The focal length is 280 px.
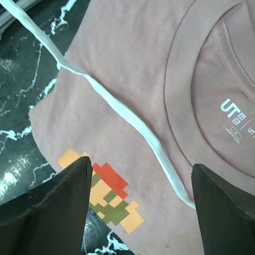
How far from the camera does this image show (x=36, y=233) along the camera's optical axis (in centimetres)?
7.5

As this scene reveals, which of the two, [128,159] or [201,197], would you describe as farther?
[128,159]

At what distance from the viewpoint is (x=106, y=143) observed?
0.24 metres

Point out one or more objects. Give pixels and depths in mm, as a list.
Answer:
- shirt (251,53): 200 mm

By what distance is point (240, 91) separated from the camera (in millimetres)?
207

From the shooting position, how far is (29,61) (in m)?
0.28

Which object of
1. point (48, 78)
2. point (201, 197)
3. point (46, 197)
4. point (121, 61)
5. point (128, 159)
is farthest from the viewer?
point (48, 78)

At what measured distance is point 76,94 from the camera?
238mm

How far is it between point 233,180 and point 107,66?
0.14m

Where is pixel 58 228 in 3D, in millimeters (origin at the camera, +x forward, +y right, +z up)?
(93, -23, -34)

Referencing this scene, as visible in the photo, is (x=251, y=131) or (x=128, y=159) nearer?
(x=251, y=131)

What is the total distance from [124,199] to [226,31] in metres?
0.16

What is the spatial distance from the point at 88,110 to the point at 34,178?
0.378ft

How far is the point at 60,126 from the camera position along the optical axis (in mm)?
246

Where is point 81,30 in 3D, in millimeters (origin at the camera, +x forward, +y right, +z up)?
(236, -39, 82)

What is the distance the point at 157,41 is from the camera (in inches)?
8.17

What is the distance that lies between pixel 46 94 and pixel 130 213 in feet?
0.44

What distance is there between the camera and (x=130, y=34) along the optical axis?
21.3cm
